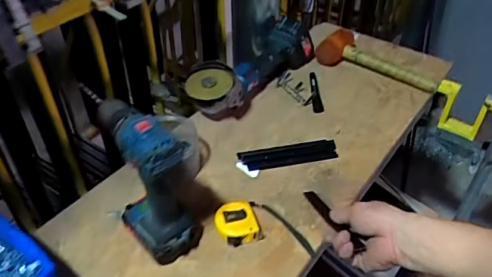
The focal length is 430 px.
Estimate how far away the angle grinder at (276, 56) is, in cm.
91.6
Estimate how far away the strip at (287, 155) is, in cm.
80.0
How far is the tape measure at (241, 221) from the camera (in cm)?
67.4
